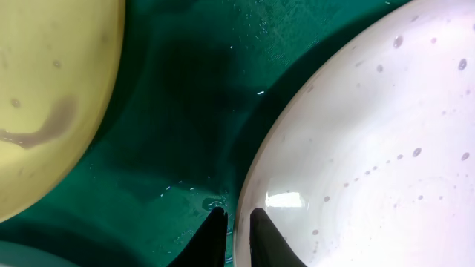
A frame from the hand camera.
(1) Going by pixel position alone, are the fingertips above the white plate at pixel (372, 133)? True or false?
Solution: false
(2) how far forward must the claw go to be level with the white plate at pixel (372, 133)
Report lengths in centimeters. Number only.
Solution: 1.7
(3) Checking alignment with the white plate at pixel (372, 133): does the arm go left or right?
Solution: right
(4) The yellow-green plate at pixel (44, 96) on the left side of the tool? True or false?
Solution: true
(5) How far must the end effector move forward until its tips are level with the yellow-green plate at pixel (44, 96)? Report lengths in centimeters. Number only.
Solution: 1.1
